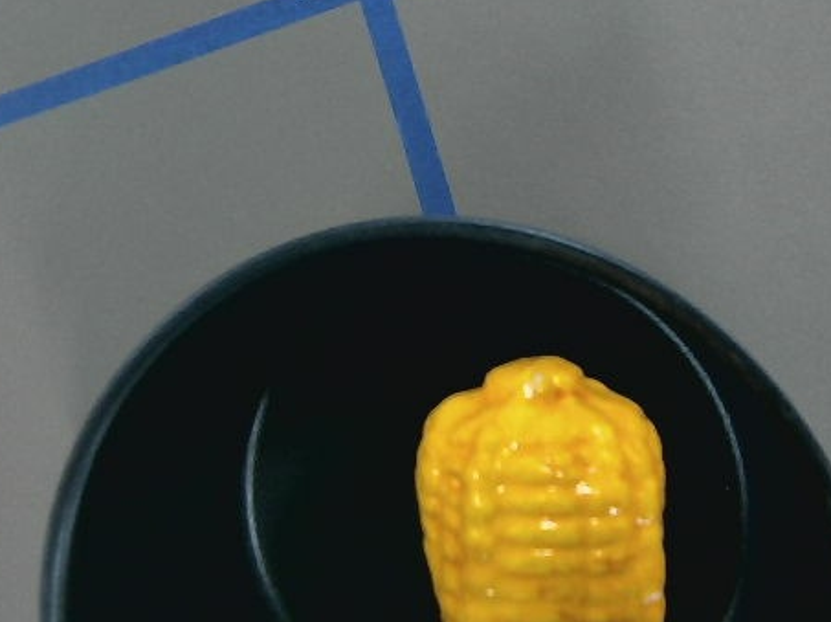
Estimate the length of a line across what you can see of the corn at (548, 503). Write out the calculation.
Actual size ~ 5.2 cm
Endpoints: (419, 503), (664, 503)
Apparent size = 664 - 419 = 245 px
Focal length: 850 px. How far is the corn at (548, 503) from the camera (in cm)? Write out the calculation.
Distance = focal length * actual size / apparent size = 850 * 5.2 / 245 = 18.0 cm
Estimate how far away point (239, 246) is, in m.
0.268
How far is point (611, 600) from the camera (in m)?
0.167
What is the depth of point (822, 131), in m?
0.243
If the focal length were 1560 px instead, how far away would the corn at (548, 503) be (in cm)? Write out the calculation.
Distance = focal length * actual size / apparent size = 1560 * 5.2 / 245 = 33.1 cm
